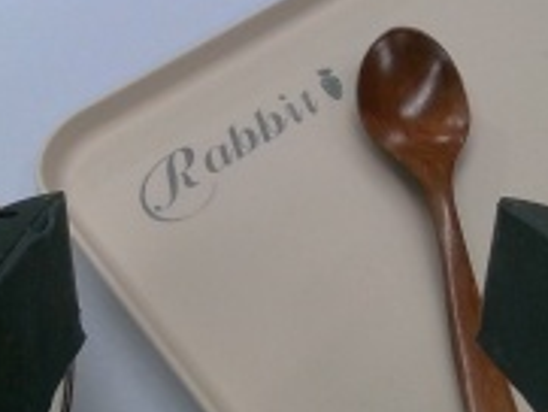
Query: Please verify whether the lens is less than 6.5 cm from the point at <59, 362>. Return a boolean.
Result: false
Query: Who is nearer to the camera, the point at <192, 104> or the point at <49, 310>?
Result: the point at <49, 310>
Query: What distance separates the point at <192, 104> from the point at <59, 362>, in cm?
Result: 19.7 cm
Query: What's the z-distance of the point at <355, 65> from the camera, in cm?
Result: 28.9 cm
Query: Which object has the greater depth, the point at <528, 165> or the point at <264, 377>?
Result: the point at <528, 165>
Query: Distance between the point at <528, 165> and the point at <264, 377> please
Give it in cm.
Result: 12.7 cm
